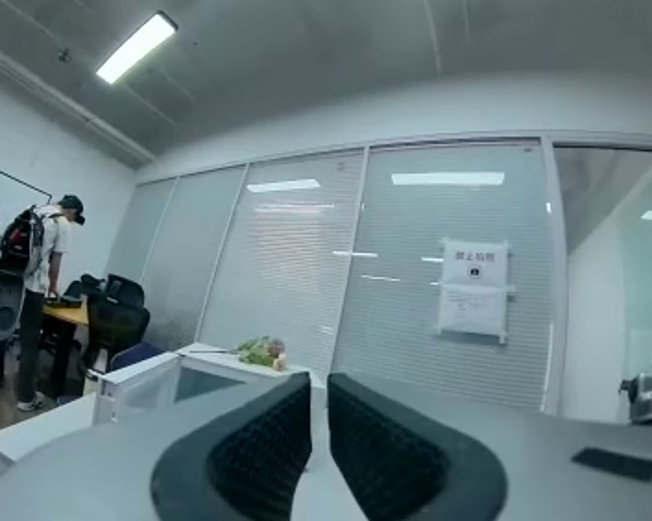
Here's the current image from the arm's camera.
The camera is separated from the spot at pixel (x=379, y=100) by 6.3ft.
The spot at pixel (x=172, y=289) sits 8.1ft from the camera.
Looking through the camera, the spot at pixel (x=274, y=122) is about 7.9ft away.
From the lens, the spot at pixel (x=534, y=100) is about 4.6ft away.
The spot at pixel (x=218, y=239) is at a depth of 7.6ft.
